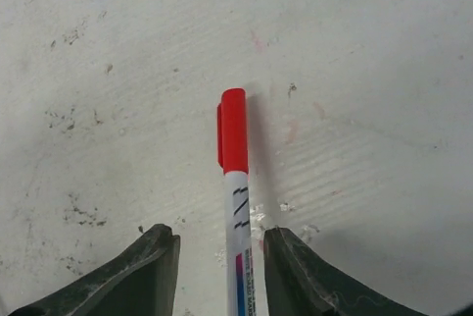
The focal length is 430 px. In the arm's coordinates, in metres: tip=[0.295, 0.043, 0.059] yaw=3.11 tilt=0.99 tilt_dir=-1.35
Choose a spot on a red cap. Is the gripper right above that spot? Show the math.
Red cap: pixel (233, 161)
Where the gripper would land: (245, 230)
Error right in the image ≈ -0.007 m
Error up in the image ≈ 0.029 m
Image right, in the arm's axes = (cos(yaw), sin(yaw)) = (cos(3.11), sin(3.11)) = (-1.000, 0.032)
Image up, in the arm's axes = (-sin(yaw), cos(yaw)) = (-0.032, -1.000)
Move = error right * image right + error up * image up = -0.007 * (-1.000, 0.032) + 0.029 * (-0.032, -1.000) = (0.006, -0.029) m
Goal = tip + move = (0.295, 0.043) + (0.006, -0.029) = (0.301, 0.014) m
Distance to move = sqrt(0.006^2 + (-0.029)^2) = 0.030 m
Lined up (within 0.02 m)? 0.030 >= 0.02, so no
